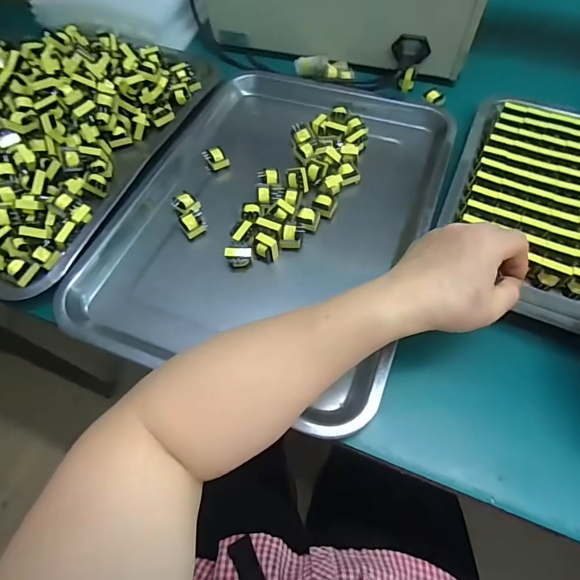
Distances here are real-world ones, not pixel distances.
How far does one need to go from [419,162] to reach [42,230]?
387 millimetres

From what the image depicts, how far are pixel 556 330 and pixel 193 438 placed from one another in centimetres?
30.1

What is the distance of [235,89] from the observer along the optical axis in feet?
1.598

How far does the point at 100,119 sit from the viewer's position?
0.429 metres

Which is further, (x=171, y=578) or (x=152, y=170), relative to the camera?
(x=152, y=170)

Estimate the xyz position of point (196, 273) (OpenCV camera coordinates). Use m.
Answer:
(-0.091, -0.016, 0.371)

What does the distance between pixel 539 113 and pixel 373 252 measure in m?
0.262

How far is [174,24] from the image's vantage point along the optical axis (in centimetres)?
52.7

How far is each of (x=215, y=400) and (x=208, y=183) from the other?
0.283m

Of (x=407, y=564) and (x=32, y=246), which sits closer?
(x=32, y=246)

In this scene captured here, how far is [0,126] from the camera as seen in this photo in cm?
37.6

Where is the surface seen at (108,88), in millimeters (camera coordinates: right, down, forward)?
(-207, -229, 435)

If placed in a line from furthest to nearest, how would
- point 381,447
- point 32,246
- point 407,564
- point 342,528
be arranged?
point 342,528, point 407,564, point 32,246, point 381,447

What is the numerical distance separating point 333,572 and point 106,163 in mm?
483

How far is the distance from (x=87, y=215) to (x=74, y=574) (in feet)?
1.006

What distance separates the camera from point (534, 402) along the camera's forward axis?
1.028 ft

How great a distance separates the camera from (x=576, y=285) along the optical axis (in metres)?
0.329

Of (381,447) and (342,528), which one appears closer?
(381,447)

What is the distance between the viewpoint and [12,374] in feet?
3.948

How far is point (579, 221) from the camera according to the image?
1.160 feet

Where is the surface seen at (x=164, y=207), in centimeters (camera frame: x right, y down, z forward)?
(-13.4, -8.8, 40.7)

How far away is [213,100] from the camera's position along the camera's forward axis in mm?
479

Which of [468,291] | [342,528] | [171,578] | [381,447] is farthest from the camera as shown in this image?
[342,528]
